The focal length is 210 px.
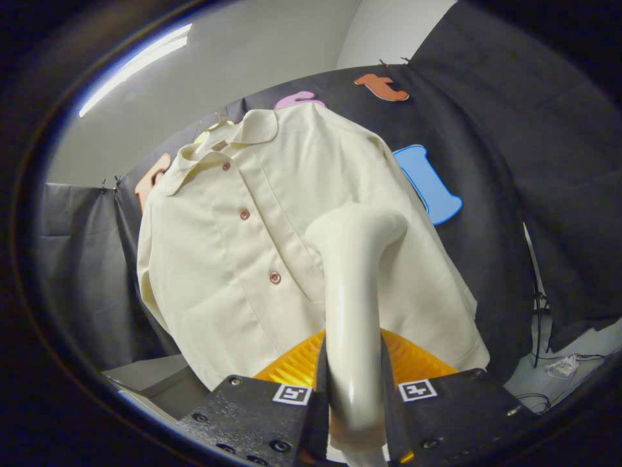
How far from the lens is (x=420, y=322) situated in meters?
0.183

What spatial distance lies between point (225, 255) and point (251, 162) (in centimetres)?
15.1

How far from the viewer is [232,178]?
0.279 meters

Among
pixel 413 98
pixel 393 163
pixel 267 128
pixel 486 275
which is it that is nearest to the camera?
pixel 393 163

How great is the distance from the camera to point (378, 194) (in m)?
0.243

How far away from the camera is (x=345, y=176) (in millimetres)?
263

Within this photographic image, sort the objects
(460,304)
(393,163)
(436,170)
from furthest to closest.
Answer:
(436,170), (393,163), (460,304)

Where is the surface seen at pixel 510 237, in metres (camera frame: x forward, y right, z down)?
(0.475, 0.652, 0.007)

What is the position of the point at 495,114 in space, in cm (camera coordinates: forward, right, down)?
(46.1, 68.4, -57.6)

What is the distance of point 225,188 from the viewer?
0.906ft

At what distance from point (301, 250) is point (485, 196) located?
2.136ft

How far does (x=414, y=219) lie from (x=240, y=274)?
216 mm

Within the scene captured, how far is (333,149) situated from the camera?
0.925 feet

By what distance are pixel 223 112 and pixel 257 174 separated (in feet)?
2.713

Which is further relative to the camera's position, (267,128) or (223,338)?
(267,128)

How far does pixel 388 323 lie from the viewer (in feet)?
0.632

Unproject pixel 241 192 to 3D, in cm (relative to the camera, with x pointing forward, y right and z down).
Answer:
(27.0, -9.5, -6.2)

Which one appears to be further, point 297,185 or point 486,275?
point 486,275

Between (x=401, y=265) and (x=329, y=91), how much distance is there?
3.034ft

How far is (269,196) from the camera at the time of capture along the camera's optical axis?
0.266m

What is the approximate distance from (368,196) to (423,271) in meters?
0.120

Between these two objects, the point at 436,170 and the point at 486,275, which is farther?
the point at 436,170

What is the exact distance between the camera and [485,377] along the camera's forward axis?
4.3 cm
